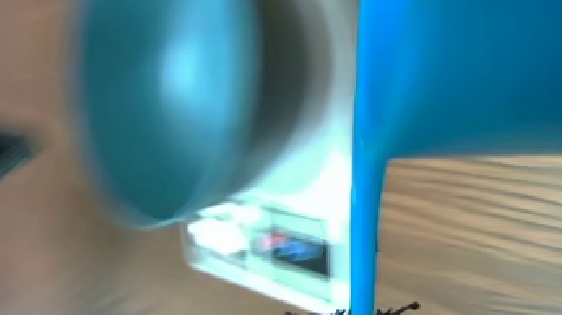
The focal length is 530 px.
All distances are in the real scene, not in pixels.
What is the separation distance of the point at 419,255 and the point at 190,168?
151 mm

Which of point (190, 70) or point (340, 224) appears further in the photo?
point (190, 70)

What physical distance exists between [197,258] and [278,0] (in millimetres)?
228

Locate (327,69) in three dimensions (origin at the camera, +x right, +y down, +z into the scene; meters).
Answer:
(0.025, -0.047, 0.280)

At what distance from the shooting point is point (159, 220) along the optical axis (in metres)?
0.28

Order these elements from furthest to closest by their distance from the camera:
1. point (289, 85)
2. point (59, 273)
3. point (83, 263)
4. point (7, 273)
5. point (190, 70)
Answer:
point (7, 273), point (59, 273), point (83, 263), point (190, 70), point (289, 85)

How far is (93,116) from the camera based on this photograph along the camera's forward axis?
1.123 feet

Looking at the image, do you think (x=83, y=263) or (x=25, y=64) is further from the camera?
(x=25, y=64)

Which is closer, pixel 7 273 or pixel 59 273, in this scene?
pixel 59 273

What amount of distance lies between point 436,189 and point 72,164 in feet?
1.42

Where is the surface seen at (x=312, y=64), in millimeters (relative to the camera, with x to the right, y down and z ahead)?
(17, -48, 272)

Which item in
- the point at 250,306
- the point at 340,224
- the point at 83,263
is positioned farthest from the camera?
the point at 83,263

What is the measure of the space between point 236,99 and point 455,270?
14.5 cm

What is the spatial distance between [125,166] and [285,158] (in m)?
0.10

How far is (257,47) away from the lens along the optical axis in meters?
0.23

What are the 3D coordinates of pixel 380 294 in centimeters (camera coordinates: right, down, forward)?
(6.0, 8.1, 30.7)

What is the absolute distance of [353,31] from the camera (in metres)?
0.29

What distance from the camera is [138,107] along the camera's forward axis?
14.04 inches

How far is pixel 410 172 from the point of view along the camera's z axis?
0.29 m

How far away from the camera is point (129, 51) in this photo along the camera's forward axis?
1.152 ft

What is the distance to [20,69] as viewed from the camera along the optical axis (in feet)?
2.23

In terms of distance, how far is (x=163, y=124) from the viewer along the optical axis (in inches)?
14.16

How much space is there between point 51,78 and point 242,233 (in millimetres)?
360
